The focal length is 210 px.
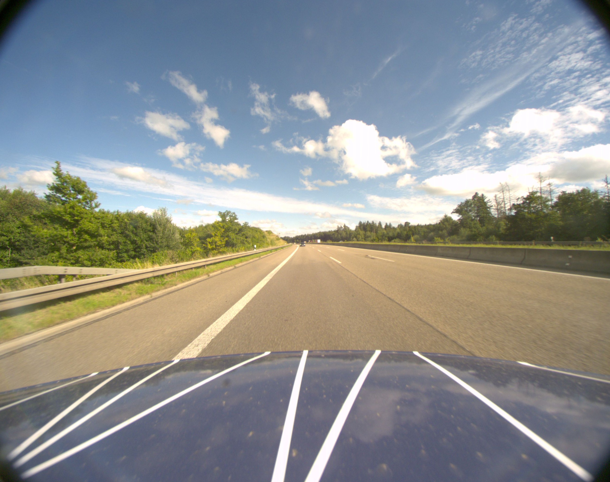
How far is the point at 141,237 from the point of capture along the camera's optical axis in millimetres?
36581

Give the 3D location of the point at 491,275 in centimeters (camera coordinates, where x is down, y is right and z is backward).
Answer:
(128, 754, -872)

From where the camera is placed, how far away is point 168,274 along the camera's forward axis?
27.6 feet

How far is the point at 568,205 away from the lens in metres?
54.8

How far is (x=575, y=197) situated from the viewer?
5328 centimetres

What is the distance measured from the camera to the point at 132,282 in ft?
21.9

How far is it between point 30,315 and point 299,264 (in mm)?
12085

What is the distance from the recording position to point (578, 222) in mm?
52857

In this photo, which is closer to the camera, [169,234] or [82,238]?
[82,238]

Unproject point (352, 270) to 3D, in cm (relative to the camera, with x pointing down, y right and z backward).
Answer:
(142, 243, -1125)

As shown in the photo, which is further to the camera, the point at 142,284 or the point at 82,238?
the point at 82,238

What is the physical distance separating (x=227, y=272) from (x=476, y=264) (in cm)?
1414

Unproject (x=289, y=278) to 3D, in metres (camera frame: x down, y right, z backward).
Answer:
(1.55, -0.76, -9.59)

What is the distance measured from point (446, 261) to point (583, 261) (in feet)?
18.4

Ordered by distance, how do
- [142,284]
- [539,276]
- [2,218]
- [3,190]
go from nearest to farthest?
[142,284]
[539,276]
[2,218]
[3,190]

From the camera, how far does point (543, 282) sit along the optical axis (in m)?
7.10

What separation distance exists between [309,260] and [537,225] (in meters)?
82.0

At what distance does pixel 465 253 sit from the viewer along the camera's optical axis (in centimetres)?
1461

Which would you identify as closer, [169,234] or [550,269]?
[550,269]

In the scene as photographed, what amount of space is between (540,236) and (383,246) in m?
68.3

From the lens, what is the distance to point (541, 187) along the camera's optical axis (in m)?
67.6

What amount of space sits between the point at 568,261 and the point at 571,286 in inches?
142

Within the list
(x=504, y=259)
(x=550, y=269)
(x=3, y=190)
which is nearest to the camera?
(x=550, y=269)
